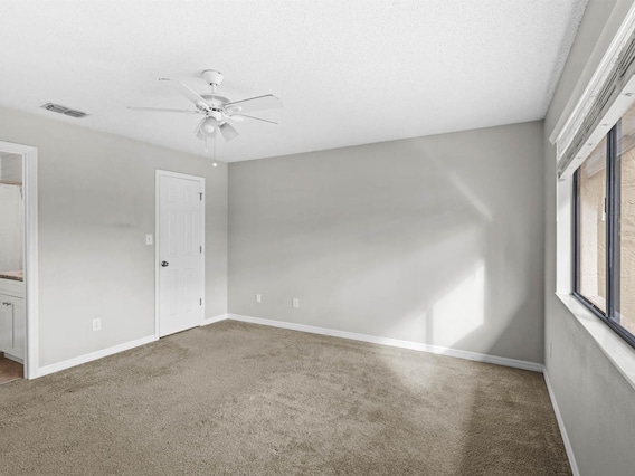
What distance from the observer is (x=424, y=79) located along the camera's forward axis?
247cm

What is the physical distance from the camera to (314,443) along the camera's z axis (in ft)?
7.34

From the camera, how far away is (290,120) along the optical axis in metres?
3.42

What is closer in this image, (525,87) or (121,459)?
(121,459)

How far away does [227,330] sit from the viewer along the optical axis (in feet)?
15.7

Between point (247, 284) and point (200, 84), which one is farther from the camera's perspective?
point (247, 284)

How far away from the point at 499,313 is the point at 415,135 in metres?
2.08

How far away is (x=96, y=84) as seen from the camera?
105 inches

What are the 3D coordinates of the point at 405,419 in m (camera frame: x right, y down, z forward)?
(0.63, 1.30, 2.48)

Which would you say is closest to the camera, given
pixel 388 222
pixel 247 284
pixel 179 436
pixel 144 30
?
pixel 144 30

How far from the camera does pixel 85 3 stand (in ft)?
5.70

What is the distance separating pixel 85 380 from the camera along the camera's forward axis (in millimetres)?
3243

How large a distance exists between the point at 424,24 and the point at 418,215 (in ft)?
7.61

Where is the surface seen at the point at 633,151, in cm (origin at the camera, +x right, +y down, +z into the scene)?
(130, -36, 139)

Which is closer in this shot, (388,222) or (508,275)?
(508,275)

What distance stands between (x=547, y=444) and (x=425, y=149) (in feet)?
9.40

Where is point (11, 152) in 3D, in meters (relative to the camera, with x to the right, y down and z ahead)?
(-2.71, -0.76, 3.22)

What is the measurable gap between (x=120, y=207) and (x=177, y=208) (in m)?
0.76

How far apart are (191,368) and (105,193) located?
6.84ft

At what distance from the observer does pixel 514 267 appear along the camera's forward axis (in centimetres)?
339

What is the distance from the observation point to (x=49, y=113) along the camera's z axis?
3285 millimetres

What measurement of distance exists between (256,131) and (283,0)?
218 centimetres

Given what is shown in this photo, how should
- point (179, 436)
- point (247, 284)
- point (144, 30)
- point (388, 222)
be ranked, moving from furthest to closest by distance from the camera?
point (247, 284)
point (388, 222)
point (179, 436)
point (144, 30)
